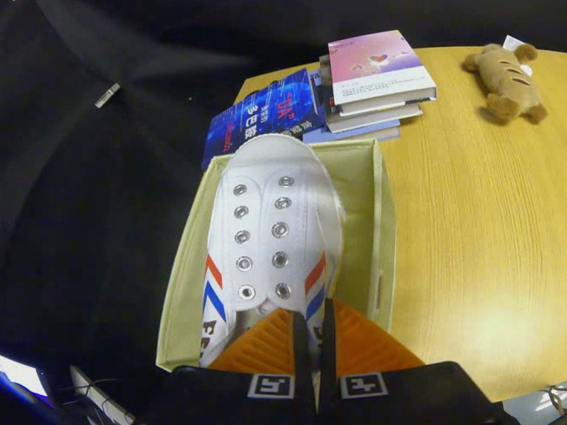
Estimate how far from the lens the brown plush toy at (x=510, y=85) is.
Approximately 11.2 inches.
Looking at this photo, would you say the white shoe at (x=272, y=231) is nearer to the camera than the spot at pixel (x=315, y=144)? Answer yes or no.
yes
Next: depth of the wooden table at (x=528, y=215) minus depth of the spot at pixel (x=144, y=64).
-16.9 inches.
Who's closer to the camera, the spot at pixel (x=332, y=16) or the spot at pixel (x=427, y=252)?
Should be the spot at pixel (x=427, y=252).
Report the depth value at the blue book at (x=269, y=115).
19.0 inches.
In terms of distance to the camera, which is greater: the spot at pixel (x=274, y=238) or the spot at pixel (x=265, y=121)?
The spot at pixel (x=265, y=121), I'd say.
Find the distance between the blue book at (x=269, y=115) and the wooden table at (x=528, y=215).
Looks like 18.5 inches.
